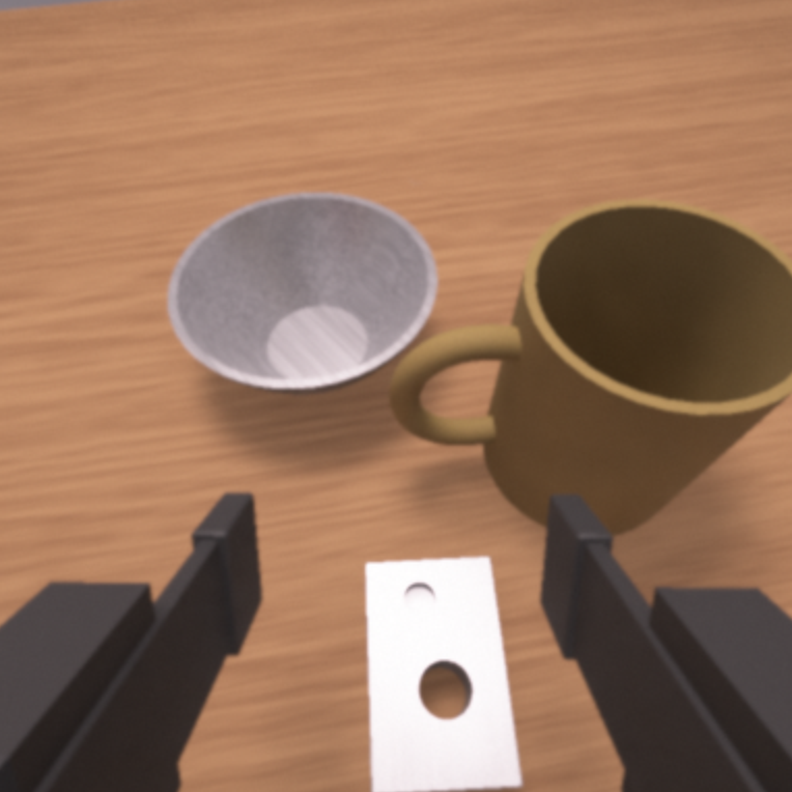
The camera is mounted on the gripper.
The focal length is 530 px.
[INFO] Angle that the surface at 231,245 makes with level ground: 62 deg
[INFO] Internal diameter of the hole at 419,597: 0.4 in
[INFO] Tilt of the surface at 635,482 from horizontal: 90 deg
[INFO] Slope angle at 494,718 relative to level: 0 deg
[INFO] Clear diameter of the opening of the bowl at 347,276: 3.8 in
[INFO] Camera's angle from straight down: 34 deg
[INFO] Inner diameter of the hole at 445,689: 0.6 in
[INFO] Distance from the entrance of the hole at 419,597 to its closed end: 0.3 in
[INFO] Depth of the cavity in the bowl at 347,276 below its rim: 1.5 in
